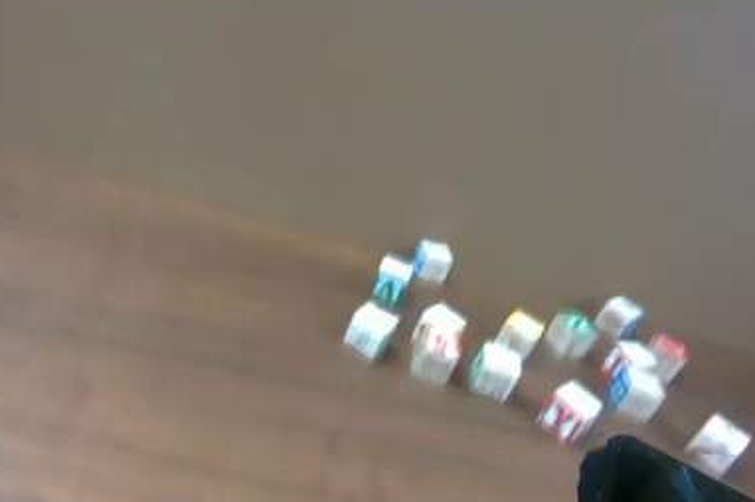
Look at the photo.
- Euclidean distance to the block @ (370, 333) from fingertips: 435 millimetres
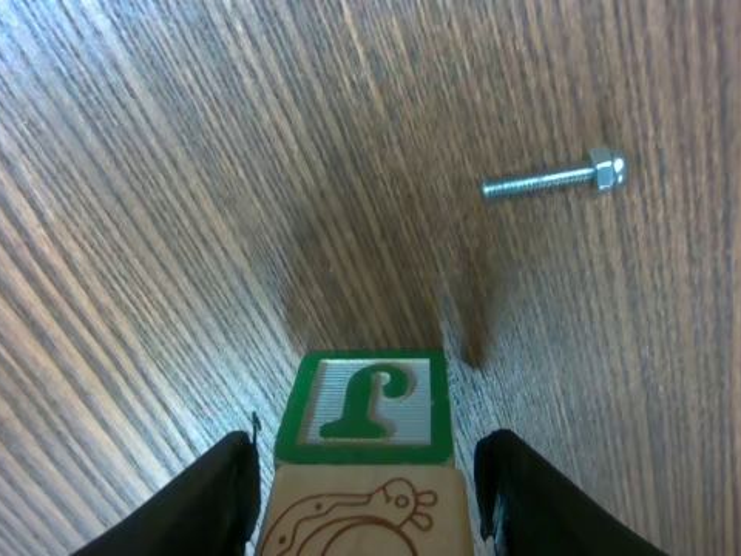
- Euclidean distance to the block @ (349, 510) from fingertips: 22 millimetres
